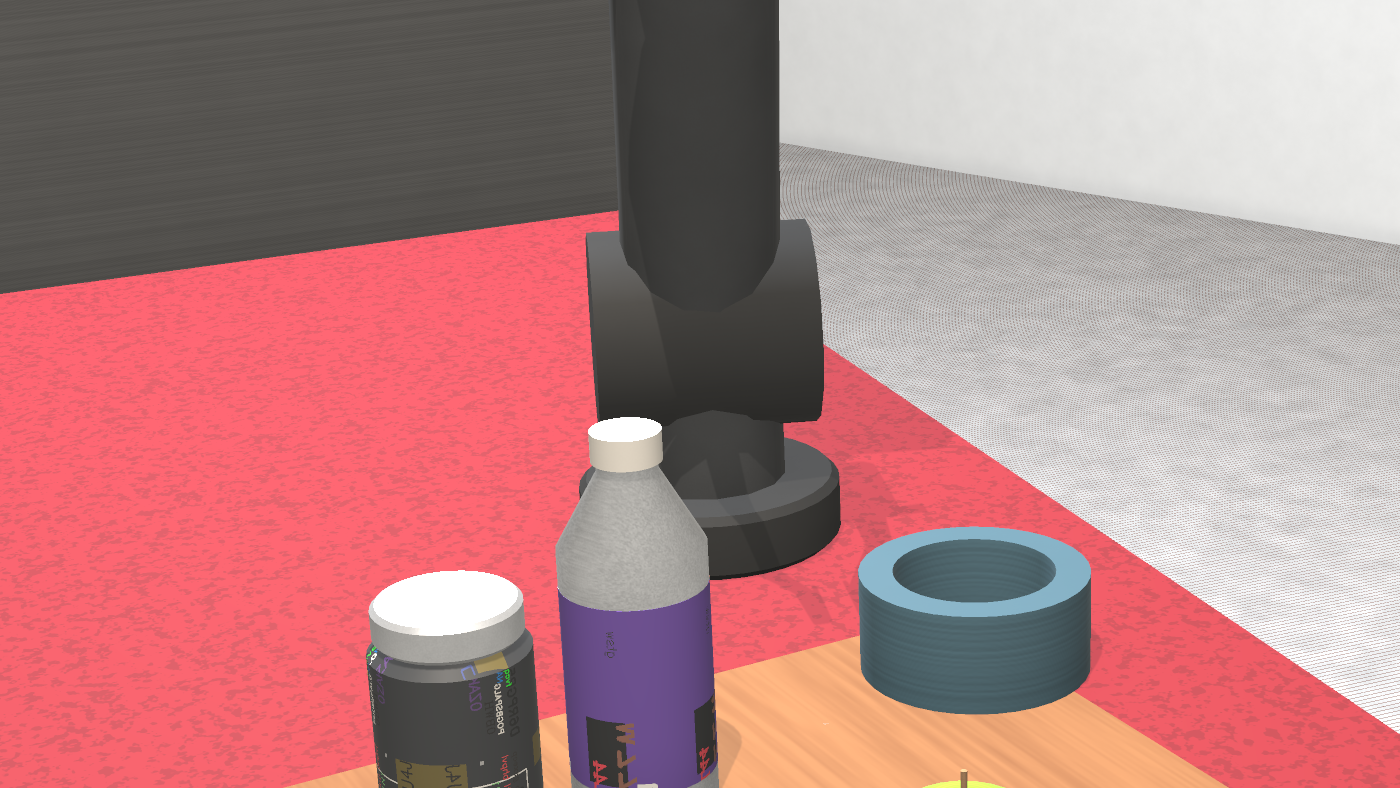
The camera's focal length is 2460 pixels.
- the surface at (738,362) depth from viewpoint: 124.9 centimeters
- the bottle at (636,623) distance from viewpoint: 99.3 centimeters
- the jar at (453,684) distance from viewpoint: 90.5 centimeters
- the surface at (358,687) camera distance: 116.7 centimeters
